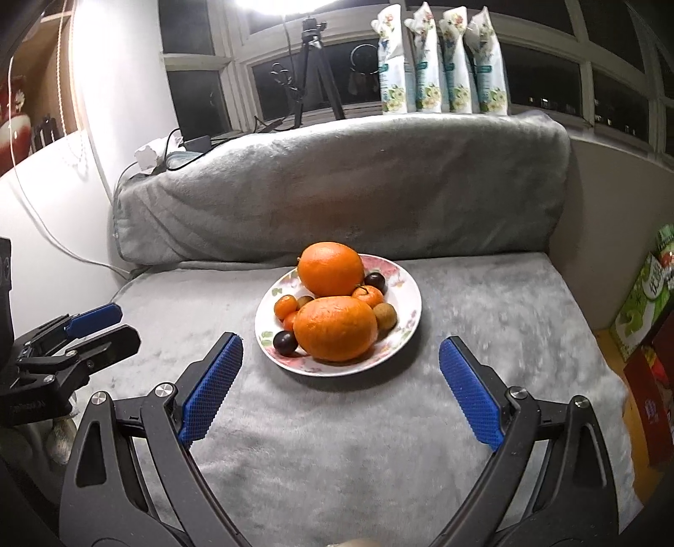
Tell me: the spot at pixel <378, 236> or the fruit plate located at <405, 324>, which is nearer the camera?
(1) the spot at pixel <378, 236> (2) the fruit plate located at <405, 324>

2

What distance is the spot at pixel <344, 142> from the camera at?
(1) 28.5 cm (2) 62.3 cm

1

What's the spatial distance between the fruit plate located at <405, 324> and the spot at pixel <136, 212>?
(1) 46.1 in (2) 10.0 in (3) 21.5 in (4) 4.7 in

3

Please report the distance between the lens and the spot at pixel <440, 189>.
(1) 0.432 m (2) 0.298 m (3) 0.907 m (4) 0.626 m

2

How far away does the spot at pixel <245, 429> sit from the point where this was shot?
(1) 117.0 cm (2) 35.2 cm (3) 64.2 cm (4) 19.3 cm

4

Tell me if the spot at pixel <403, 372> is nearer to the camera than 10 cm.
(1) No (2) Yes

1

